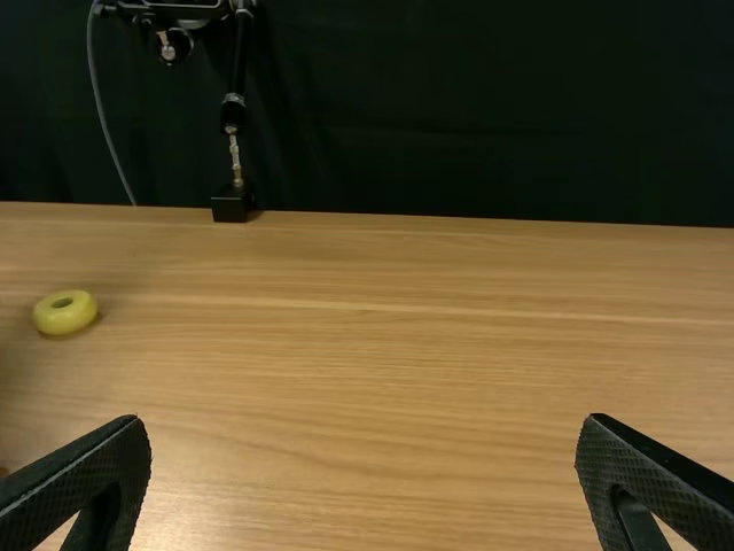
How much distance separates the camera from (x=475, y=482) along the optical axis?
26.1 cm

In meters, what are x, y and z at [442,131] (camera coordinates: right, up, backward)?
(0.119, 0.212, -0.644)

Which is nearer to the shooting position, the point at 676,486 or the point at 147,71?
the point at 676,486

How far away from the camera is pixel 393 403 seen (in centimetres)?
31.5

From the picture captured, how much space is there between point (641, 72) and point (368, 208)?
412mm

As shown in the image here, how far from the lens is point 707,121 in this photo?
0.595 meters

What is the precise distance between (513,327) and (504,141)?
0.351 meters

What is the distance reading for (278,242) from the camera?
54.2cm

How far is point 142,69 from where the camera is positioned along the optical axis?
643 mm

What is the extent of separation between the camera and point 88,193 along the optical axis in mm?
745

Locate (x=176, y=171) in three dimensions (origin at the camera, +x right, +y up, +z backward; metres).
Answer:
(-0.294, 0.170, -0.711)

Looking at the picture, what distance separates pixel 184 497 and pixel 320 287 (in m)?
0.239

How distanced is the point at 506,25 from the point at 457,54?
69 mm

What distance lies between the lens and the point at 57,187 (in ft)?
2.445

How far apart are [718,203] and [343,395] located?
2.147 feet

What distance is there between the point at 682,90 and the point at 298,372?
2.035 ft

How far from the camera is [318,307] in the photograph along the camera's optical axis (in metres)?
0.422

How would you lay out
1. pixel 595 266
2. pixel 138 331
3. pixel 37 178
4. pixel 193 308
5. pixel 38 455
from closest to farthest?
pixel 38 455
pixel 138 331
pixel 193 308
pixel 595 266
pixel 37 178

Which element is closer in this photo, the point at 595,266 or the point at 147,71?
the point at 595,266

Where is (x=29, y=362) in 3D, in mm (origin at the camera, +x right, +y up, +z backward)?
(-264, -68, -352)

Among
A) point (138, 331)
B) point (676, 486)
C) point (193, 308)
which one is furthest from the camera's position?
point (193, 308)

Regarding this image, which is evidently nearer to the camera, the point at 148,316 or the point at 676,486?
the point at 676,486

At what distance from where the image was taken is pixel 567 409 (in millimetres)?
311
